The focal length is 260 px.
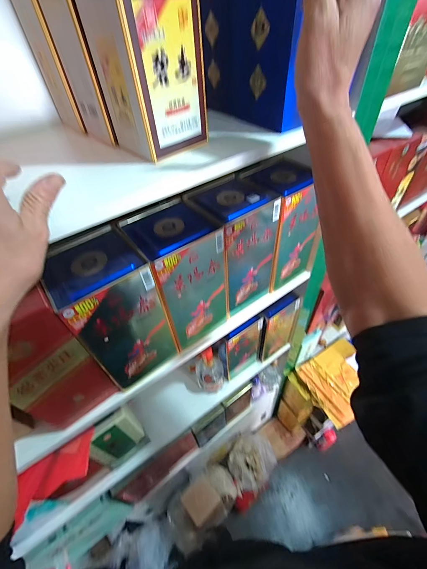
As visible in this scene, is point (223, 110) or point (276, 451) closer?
point (223, 110)

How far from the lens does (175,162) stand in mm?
362

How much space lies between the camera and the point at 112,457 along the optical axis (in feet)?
2.321

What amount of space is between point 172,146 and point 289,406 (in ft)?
4.767

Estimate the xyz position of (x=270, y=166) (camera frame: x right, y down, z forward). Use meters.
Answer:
(0.131, -0.270, 0.598)

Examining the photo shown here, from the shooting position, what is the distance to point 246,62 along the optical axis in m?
0.405

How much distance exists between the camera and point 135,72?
29.0 centimetres

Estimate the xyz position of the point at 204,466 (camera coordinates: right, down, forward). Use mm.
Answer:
(-45, 913, 1311)

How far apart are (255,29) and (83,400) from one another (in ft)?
2.178

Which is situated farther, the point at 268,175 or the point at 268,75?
the point at 268,175

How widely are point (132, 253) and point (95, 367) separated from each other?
20.9 cm

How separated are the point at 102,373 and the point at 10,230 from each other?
331 millimetres

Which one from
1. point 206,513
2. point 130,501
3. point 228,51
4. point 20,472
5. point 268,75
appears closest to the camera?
point 268,75

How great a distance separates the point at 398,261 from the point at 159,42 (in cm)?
35.4

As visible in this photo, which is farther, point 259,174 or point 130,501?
point 130,501

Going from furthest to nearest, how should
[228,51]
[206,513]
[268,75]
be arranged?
1. [206,513]
2. [228,51]
3. [268,75]

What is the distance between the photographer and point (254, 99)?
0.422 m

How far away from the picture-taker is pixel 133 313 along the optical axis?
0.426 m

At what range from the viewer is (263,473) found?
139.8 centimetres

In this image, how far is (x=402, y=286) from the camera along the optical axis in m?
0.285

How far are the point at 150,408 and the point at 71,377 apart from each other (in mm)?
538

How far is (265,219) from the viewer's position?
508 millimetres

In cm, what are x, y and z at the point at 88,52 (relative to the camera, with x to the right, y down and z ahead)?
(-16.0, -29.5, 33.3)
